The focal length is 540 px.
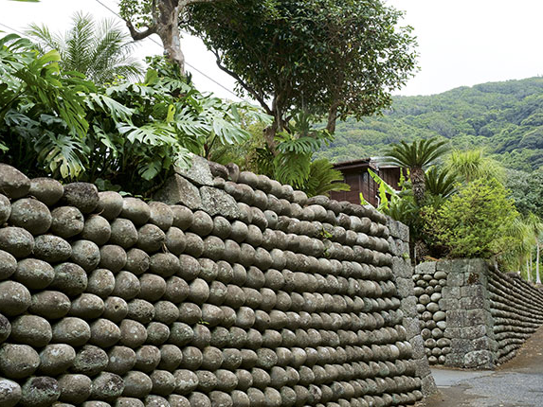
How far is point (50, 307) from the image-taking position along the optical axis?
10.3 ft

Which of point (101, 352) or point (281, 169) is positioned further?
point (281, 169)

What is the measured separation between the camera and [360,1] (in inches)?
490

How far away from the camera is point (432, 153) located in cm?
1207

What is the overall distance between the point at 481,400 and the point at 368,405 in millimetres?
2451

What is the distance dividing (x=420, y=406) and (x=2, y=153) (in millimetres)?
5805

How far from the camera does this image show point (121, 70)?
13.3 metres

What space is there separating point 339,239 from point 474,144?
3669 cm

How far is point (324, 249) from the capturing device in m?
6.08

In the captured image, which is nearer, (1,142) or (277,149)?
(1,142)

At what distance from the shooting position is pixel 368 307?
6.61 meters

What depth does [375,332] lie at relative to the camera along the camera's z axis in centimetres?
662

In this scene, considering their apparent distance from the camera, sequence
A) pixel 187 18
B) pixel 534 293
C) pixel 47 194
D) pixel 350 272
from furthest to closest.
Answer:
pixel 534 293, pixel 187 18, pixel 350 272, pixel 47 194

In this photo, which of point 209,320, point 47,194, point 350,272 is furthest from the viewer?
point 350,272

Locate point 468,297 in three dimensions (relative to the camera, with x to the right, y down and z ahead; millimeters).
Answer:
(4125, 1973, 11249)

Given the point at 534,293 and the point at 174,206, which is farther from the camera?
the point at 534,293

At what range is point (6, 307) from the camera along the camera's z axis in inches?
115

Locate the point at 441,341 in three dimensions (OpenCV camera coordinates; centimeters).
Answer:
(355, 289, 1126)

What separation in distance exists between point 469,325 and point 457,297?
1.98 feet

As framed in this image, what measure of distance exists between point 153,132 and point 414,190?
30.3 ft

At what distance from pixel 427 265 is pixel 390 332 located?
501 cm

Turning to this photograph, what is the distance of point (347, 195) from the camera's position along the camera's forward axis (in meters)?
18.2

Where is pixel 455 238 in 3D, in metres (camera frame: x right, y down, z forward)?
(3.90, 0.73, 11.41)
